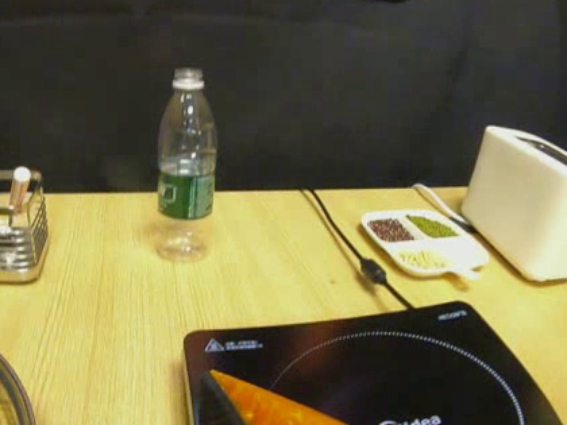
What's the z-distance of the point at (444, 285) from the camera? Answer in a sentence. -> It's about 49.3 cm away.
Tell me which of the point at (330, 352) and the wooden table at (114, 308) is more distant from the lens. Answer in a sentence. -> My answer is the wooden table at (114, 308).
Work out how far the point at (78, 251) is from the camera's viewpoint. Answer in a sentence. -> The camera is 45.1 cm from the point at (78, 251).
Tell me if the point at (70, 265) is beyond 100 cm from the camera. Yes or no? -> no
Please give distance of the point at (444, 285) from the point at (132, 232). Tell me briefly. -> About 39.8 cm.
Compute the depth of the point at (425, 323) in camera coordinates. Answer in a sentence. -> It's roughly 35.2 cm from the lens.
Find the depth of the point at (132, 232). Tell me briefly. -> Roughly 51.0 cm.
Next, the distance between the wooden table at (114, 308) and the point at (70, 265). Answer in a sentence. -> I get 9.6 cm.
